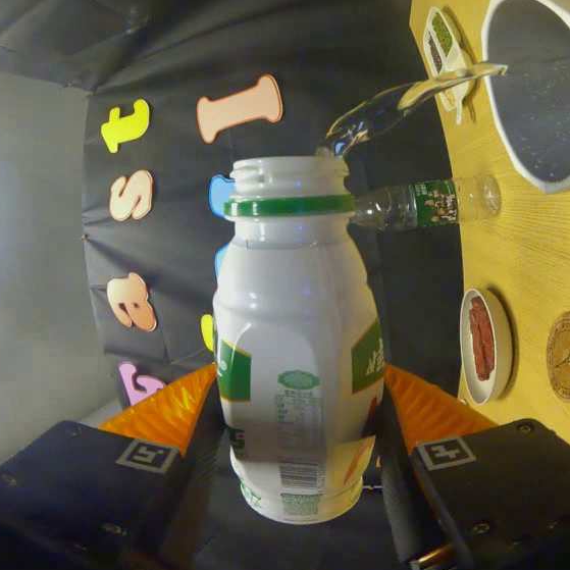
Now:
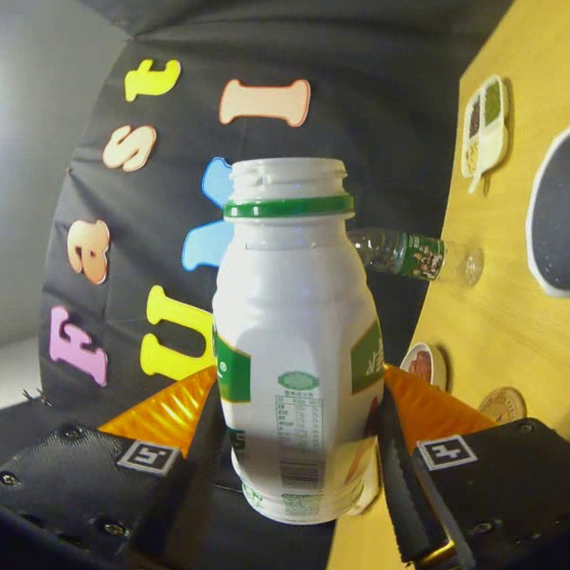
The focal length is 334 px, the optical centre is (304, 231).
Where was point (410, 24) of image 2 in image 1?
out of view
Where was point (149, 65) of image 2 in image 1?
[118, 113]
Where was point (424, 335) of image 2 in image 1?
[473, 280]
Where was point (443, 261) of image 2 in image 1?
[457, 199]
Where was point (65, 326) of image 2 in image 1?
[137, 379]
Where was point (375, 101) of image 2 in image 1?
[339, 73]
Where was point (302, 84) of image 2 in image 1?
[266, 79]
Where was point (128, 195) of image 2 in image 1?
[148, 240]
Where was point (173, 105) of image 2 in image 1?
[156, 142]
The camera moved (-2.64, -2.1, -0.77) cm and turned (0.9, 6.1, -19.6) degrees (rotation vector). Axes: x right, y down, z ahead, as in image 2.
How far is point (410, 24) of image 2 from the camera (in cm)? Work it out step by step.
In image 1: out of view, so can't triangulate
Estimated depth ≈ 63.3 cm
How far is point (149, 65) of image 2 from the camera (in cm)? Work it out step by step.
In image 1: (118, 113)
Lens distortion: too large to triangulate
Estimated depth ≈ 94.6 cm
